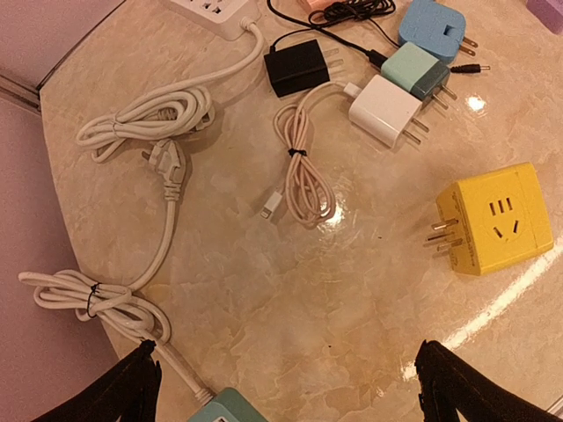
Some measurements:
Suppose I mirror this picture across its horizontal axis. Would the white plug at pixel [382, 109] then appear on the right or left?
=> Right
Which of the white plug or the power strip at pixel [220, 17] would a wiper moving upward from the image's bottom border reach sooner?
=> The white plug
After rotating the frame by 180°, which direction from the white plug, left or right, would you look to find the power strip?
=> Right
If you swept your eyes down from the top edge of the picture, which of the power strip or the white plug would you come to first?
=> The power strip
